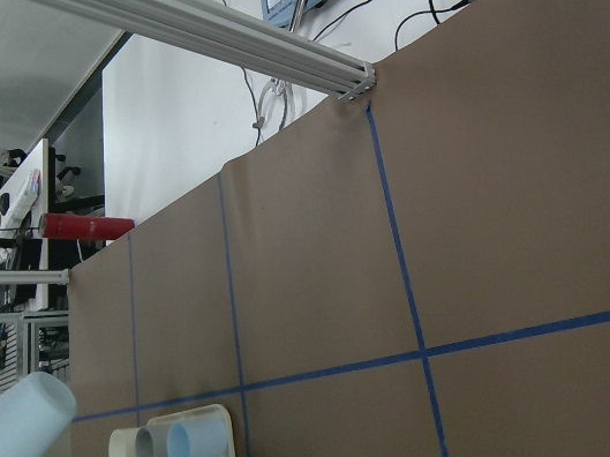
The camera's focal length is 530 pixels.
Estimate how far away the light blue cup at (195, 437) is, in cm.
86.6
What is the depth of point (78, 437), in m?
1.34
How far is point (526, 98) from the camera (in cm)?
60.5
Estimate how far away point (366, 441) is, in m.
0.71
